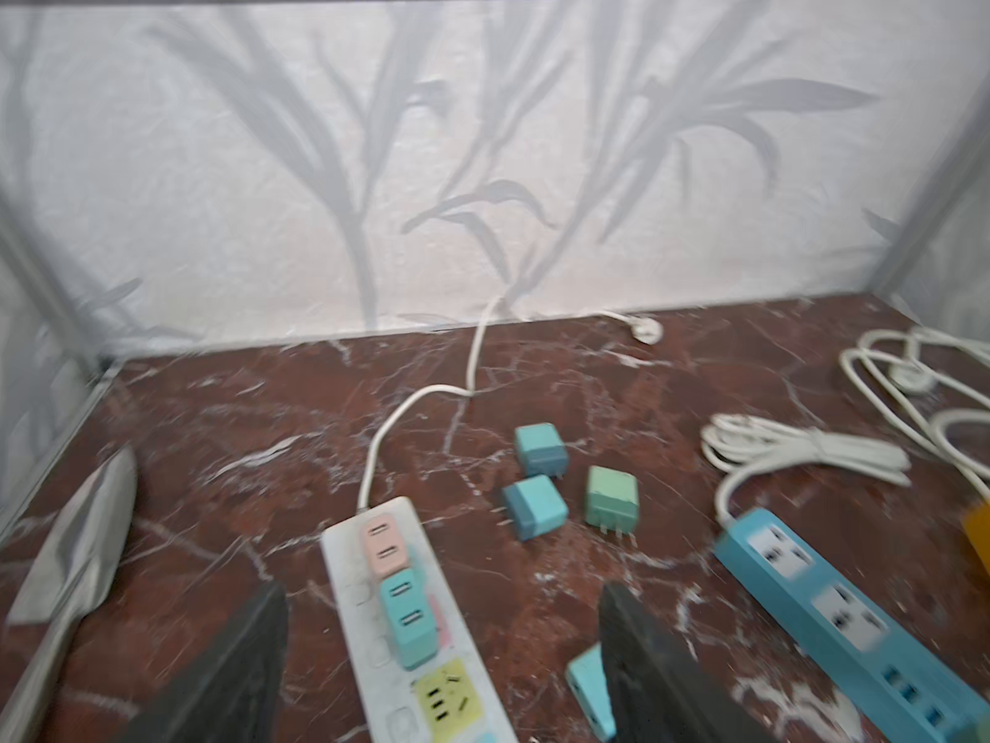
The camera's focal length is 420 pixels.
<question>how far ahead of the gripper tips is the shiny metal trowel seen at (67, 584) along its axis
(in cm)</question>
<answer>Approximately 16.6 cm.</answer>
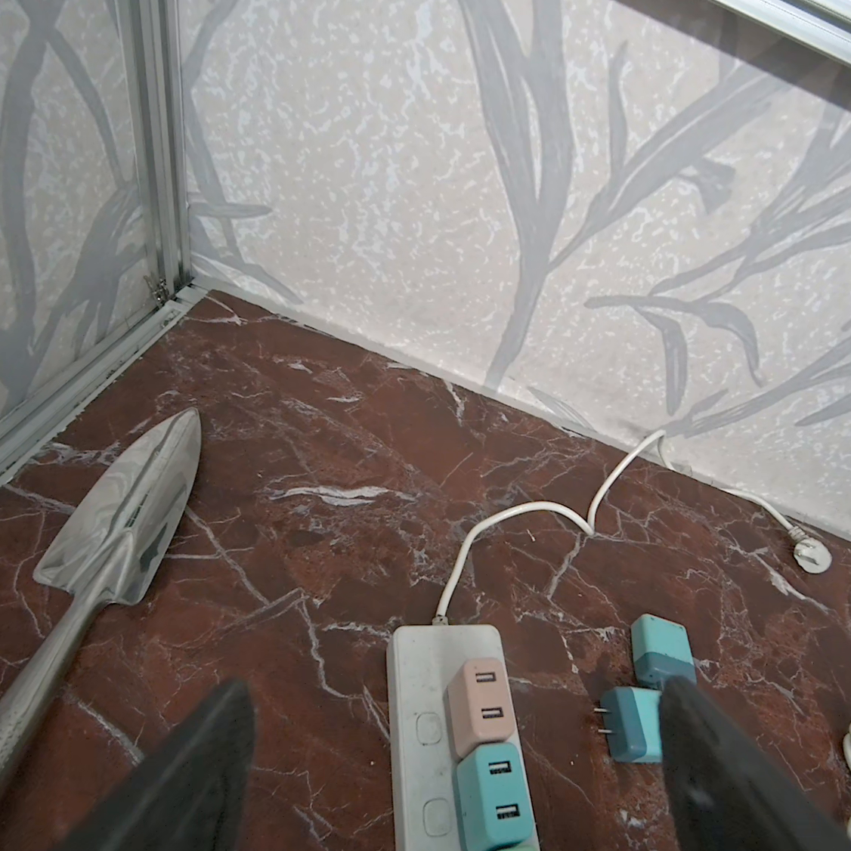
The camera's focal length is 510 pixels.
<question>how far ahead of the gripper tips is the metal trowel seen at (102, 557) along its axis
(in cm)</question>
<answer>Approximately 20.0 cm.</answer>
